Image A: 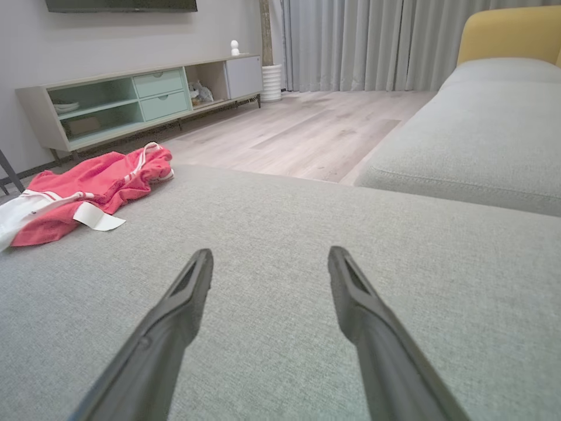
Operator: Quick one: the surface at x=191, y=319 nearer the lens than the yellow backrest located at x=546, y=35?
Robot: Yes.
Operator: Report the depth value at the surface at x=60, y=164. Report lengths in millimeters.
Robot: 1899 millimetres from the camera.
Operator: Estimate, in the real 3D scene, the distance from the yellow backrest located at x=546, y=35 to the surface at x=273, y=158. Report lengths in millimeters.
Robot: Around 2005 millimetres.
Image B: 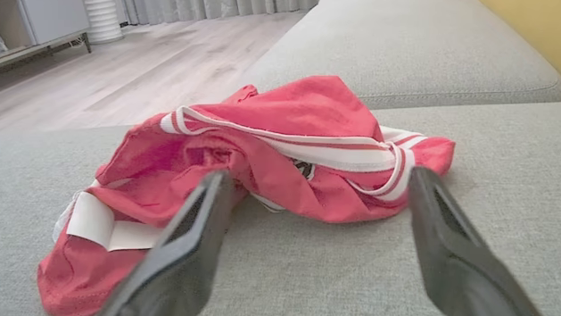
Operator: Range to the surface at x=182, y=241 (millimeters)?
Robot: The camera is 86 millimetres from the surface at x=182, y=241.
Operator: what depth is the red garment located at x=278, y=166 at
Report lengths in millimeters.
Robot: Maybe 264 millimetres.
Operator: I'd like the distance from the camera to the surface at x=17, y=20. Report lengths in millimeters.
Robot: Estimated at 2589 millimetres.
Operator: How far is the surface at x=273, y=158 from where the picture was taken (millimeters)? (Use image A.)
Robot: 1683 millimetres.
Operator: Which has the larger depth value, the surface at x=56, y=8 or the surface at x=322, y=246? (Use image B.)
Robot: My answer is the surface at x=56, y=8.
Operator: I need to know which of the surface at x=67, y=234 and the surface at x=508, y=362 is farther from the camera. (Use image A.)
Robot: It's the surface at x=67, y=234.
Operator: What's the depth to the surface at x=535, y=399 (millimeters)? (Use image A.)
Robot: Depth: 138 millimetres.
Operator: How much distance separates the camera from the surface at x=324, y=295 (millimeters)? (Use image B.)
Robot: 239 millimetres from the camera.
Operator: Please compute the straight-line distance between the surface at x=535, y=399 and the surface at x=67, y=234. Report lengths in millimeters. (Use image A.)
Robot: It comes to 445 millimetres.
